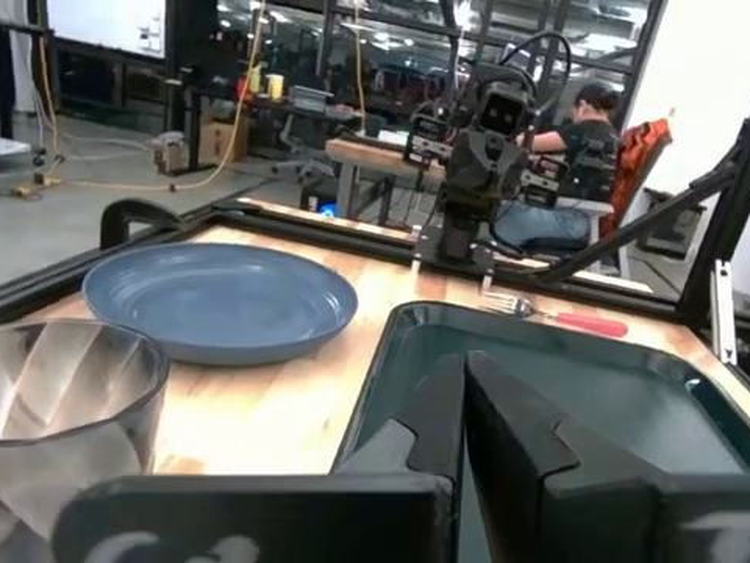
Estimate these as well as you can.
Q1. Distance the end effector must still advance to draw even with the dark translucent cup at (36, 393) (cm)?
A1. ~9.9 cm.

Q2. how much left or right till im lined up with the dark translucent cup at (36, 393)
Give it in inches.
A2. 7.1 in to the left.

